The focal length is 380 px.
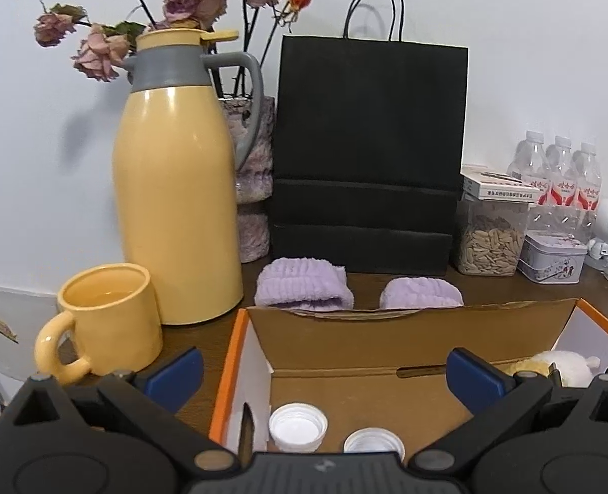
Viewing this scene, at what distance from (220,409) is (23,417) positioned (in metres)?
0.133

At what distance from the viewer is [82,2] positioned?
516 millimetres

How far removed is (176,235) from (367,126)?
0.916 ft

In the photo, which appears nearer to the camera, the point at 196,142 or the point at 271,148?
the point at 196,142

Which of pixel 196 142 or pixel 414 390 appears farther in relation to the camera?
pixel 196 142

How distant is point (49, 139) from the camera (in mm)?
619

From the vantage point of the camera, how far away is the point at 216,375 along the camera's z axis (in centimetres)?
32.1

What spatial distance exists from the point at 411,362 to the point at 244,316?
0.510 feet

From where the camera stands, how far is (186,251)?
1.218 feet

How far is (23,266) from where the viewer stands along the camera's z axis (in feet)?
2.395

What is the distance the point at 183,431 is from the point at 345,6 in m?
0.613

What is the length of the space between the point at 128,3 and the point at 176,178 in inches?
17.98

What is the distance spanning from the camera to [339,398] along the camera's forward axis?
293mm

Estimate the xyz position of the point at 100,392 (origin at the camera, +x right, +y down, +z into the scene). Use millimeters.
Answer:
(-54, 37, 82)

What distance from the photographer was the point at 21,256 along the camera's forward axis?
0.721 meters

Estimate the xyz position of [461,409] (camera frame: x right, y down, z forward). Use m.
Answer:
(0.130, 0.136, 0.272)

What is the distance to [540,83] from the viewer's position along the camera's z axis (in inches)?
20.11

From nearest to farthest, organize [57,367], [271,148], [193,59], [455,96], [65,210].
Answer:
1. [57,367]
2. [193,59]
3. [455,96]
4. [271,148]
5. [65,210]

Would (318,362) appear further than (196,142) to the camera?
No

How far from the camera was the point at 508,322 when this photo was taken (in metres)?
0.305

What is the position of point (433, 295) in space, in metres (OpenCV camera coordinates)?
(0.126, 0.048, 0.350)

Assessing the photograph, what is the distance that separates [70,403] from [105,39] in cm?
43.3

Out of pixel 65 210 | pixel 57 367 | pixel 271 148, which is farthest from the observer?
pixel 65 210
